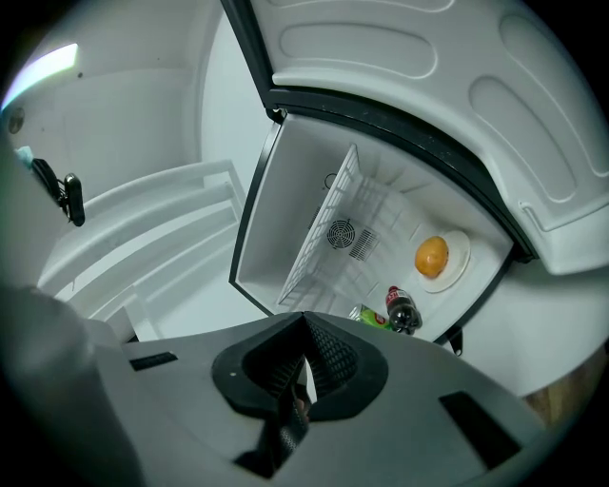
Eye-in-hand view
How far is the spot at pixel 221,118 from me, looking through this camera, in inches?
30.2 inches
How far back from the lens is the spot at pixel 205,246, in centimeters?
98.1 centimeters
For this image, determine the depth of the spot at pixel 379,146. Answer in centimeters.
15.8 centimeters
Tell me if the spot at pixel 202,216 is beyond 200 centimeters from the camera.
no
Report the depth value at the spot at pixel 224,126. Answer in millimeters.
794 millimeters
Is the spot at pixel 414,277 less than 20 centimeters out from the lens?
no
